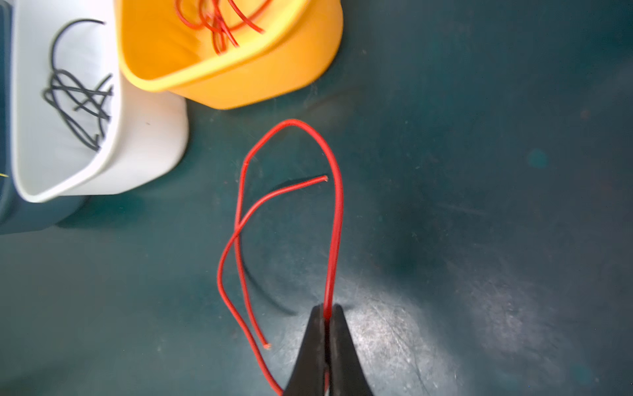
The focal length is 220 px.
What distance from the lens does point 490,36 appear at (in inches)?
5.24

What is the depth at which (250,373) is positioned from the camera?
0.580ft

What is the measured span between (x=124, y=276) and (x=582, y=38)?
41.4 centimetres

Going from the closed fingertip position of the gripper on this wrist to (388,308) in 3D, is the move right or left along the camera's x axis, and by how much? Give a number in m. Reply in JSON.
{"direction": "right", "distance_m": 0.040}

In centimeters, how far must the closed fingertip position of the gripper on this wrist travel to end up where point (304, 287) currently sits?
7.4

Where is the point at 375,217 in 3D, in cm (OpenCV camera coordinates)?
(3.2, 1.7, 15.0)

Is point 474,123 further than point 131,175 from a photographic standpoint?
No

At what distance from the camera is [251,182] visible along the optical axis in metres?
0.189

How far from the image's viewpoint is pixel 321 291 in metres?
0.160

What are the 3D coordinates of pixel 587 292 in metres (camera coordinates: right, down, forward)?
(0.129, 0.047, 0.110)

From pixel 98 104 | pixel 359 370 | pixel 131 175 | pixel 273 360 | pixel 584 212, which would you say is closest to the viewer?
pixel 359 370

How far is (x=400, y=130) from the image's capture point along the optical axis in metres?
0.148

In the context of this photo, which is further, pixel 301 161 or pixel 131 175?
pixel 131 175

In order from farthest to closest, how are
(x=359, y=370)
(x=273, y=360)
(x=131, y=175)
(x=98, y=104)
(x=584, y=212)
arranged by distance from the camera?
1. (x=98, y=104)
2. (x=131, y=175)
3. (x=273, y=360)
4. (x=584, y=212)
5. (x=359, y=370)

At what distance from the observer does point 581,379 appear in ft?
0.357

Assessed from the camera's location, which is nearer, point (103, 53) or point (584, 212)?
point (584, 212)

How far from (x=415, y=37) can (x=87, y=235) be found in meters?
0.405

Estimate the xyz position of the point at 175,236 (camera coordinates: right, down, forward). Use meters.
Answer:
(-0.150, 0.042, 0.218)

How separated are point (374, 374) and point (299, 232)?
0.100m

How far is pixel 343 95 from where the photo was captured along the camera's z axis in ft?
0.538

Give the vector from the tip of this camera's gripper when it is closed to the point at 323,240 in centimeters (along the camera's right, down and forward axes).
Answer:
(-0.2, -1.7, 6.8)

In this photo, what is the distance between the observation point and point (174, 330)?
21.0 cm

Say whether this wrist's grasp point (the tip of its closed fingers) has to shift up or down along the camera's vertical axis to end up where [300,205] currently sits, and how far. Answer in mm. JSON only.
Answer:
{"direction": "up", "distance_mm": 40}

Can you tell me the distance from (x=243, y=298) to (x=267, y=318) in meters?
0.027

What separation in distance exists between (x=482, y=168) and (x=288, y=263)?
14.2 cm

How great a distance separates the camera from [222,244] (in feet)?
0.642
